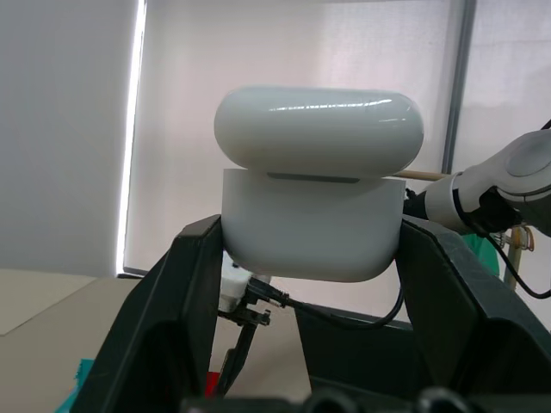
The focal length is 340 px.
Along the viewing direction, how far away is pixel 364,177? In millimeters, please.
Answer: 81
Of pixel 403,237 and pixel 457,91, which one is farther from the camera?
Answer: pixel 457,91
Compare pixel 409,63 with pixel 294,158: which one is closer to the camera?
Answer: pixel 294,158
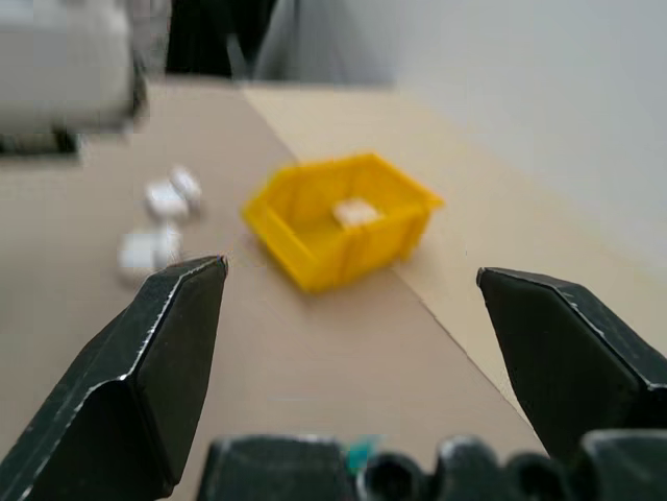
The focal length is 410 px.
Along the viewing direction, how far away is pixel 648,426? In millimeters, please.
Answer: 58
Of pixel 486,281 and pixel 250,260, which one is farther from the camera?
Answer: pixel 250,260
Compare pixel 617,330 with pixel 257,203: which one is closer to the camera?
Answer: pixel 617,330
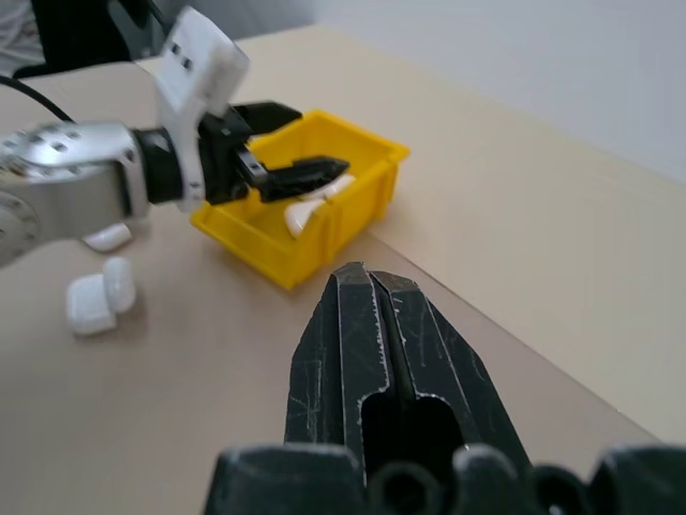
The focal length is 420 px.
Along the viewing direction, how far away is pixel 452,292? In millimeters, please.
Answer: 380
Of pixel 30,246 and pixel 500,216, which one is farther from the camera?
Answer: pixel 500,216
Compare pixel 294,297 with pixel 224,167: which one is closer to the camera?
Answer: pixel 224,167
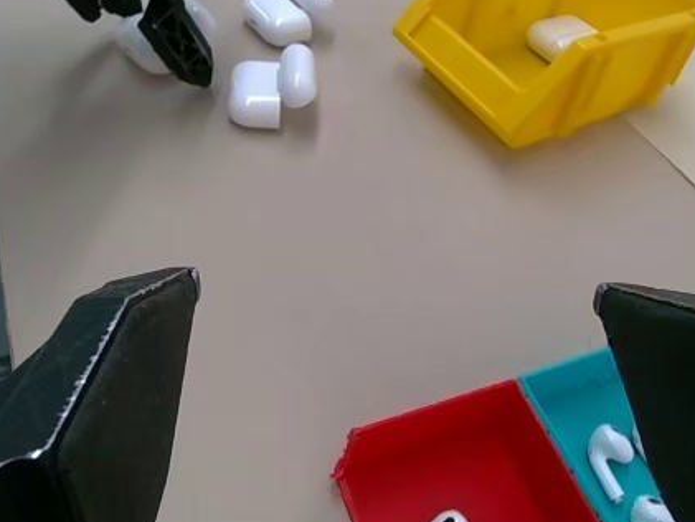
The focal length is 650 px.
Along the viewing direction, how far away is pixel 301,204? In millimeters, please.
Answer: 349
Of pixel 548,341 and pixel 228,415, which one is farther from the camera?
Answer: pixel 548,341
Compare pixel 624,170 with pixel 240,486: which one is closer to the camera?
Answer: pixel 240,486
